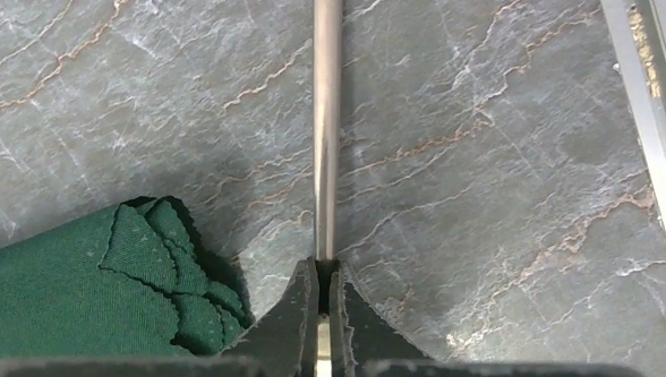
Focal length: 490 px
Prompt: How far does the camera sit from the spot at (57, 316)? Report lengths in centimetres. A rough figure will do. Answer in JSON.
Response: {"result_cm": 14}

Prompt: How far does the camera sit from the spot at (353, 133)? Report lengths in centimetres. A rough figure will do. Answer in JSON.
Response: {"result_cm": 15}

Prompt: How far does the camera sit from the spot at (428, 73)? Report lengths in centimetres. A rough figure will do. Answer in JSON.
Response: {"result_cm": 15}

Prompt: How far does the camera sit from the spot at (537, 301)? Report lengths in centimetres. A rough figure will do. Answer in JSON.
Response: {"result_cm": 15}

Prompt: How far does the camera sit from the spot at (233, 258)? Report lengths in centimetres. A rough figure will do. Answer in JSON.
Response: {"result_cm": 16}

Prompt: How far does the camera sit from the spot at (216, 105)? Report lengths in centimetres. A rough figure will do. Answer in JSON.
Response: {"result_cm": 15}

